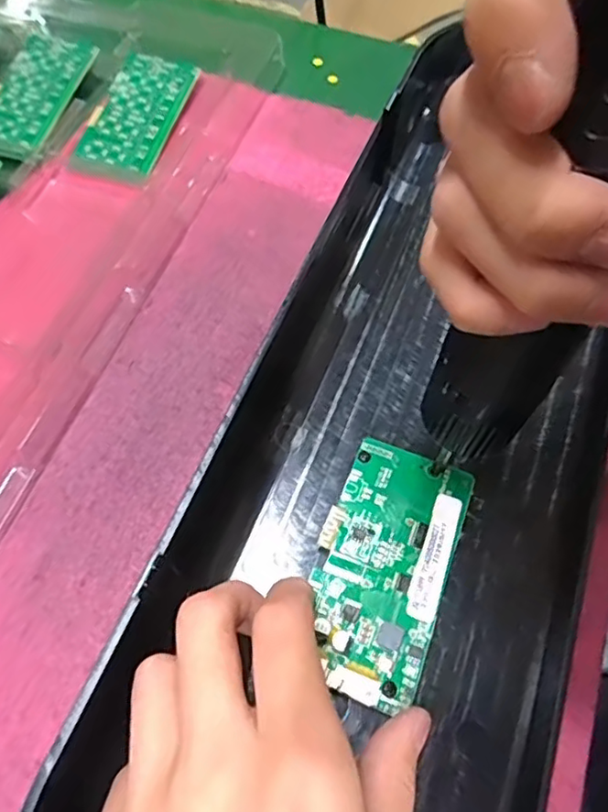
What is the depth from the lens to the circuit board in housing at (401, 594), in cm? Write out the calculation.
Opposite edges: (415, 454), (347, 697)
Real size across the line of sight ≈ 9.5 cm
Apparent size = sqrt((415 - 347)^2 + (697 - 454)^2) = 252 px
Focal length ≈ 610 px
Distance from the camera = focal length * real size / apparent size = 610 * 9.5 / 252 = 23.0 cm
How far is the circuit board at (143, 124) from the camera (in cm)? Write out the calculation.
Opposite edges: (164, 59), (107, 172)
Real size across the line of sight ≈ 7.5 cm
Apparent size = sqrt((164 - 107)^2 + (172 - 59)^2) = 127 px
Distance from the camera = focal length * real size / apparent size = 610 * 7.5 / 127 = 36.0 cm
